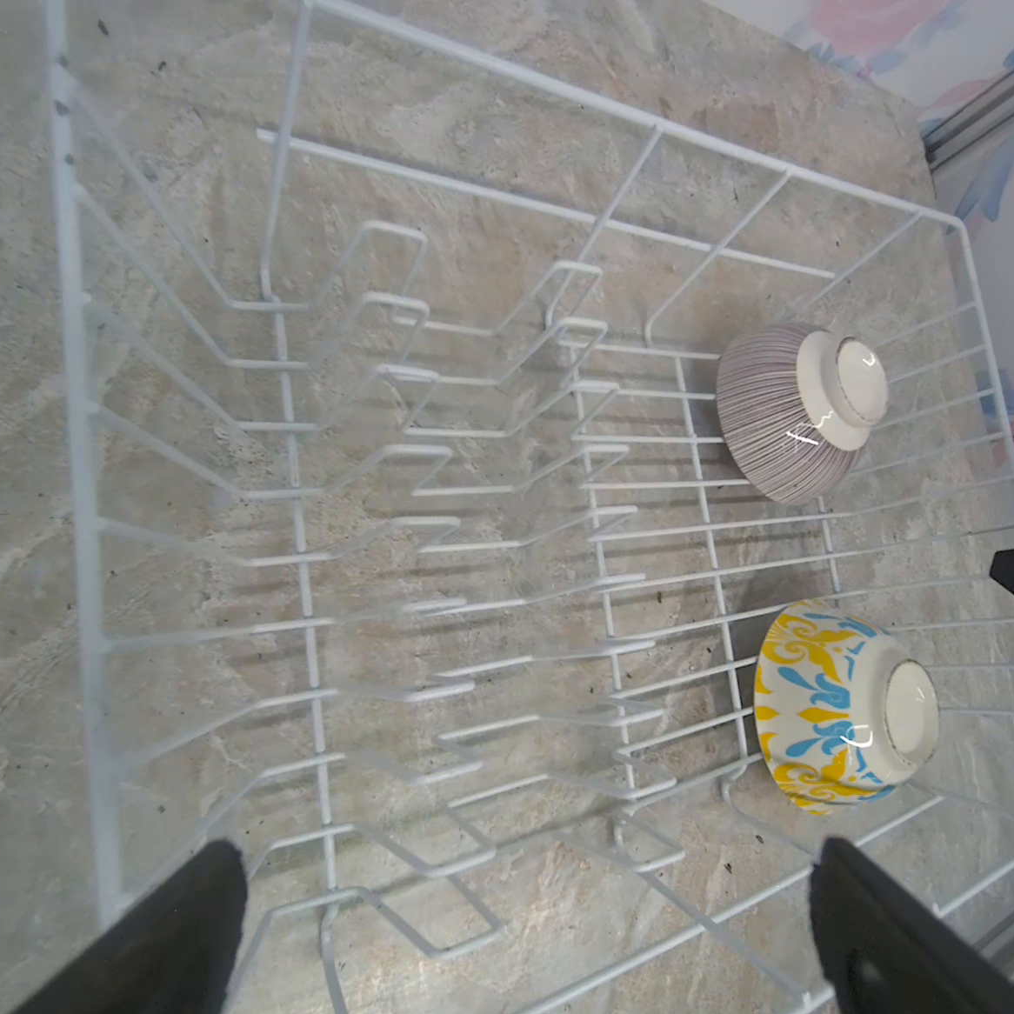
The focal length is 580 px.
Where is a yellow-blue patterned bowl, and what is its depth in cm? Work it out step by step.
Pixel: (847, 697)
Edges: (756, 723), (927, 675)
Size in the image = √((927 - 756)² + (723 - 675)²) = 178 px
Actual size ≈ 9.9 cm
Distance from the camera = focal length × actual size / size in the image = 580 × 9.9 / 178 = 32.3 cm
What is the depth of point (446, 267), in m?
0.317
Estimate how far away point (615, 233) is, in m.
0.380
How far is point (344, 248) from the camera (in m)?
0.292
